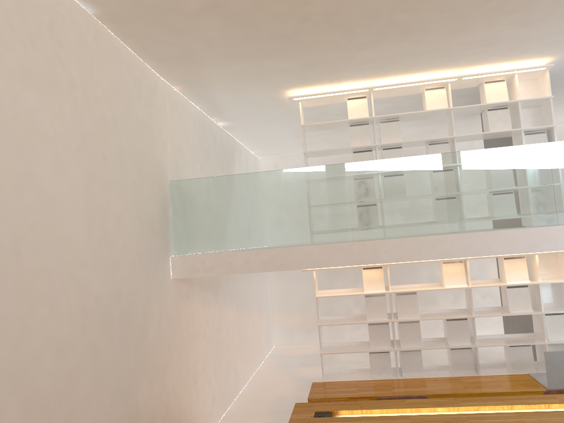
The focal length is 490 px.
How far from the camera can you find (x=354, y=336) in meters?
9.76

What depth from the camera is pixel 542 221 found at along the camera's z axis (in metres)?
4.45

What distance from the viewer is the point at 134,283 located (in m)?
4.01

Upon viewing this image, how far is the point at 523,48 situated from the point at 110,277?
4.56 meters

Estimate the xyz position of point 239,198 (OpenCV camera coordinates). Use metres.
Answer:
(-0.43, -0.13, 4.88)

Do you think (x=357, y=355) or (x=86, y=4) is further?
(x=357, y=355)

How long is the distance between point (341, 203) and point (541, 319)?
9.07 feet

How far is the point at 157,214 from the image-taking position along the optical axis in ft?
15.1

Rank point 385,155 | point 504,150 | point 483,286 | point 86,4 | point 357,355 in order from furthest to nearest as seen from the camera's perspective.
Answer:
point 357,355
point 385,155
point 483,286
point 504,150
point 86,4

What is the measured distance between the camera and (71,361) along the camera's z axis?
10.0 feet

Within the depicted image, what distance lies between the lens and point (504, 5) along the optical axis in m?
4.08

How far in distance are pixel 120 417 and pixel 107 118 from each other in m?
2.26

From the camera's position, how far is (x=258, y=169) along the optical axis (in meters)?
9.93

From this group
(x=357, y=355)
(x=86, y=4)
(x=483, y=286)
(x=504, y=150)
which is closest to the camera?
(x=86, y=4)

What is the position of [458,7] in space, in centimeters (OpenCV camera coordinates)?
(147, -170, 407)

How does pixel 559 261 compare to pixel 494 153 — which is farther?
pixel 559 261

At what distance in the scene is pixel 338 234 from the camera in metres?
4.71

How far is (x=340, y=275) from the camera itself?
9.87 metres

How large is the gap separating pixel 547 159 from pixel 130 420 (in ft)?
13.8

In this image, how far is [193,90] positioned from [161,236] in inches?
72.0

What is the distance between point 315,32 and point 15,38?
8.01 feet

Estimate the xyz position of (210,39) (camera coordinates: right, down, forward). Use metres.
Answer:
(-0.63, -1.52, 4.31)

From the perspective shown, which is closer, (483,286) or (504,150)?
(504,150)
